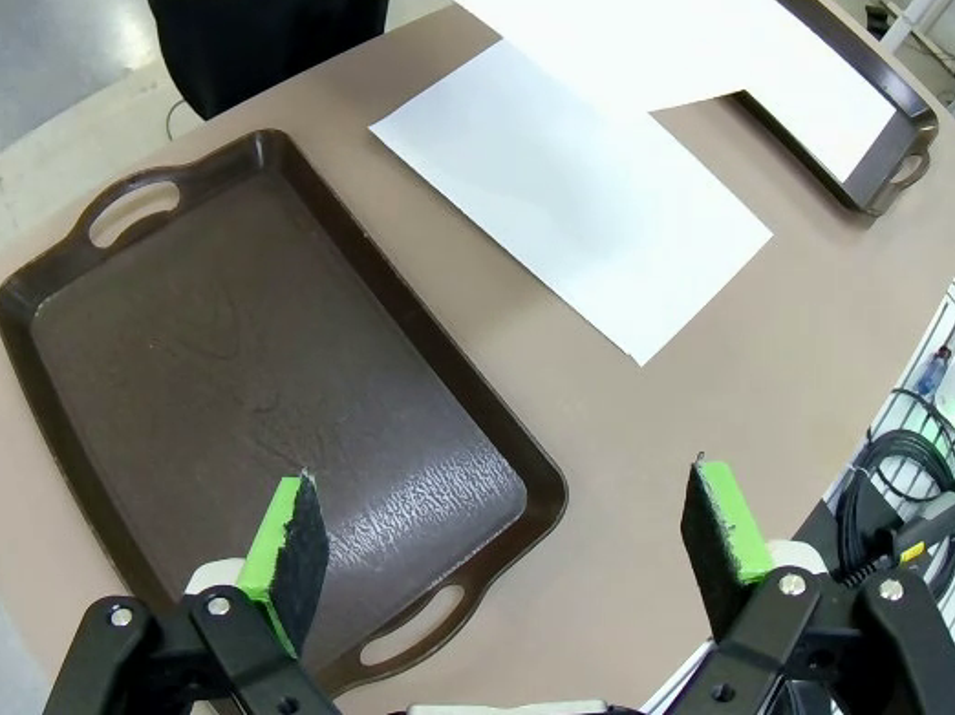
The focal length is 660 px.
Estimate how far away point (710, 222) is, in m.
0.60
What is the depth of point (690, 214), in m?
0.60
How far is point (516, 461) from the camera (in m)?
0.46
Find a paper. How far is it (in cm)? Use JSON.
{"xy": [586, 192], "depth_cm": 58.6}
